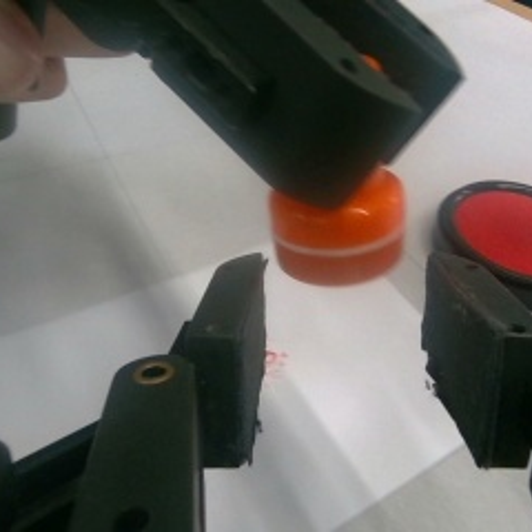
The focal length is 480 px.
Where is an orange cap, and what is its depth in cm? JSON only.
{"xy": [338, 244], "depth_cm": 8.4}
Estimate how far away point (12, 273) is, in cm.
18.1
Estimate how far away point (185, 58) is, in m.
0.069
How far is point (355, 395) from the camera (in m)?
0.154
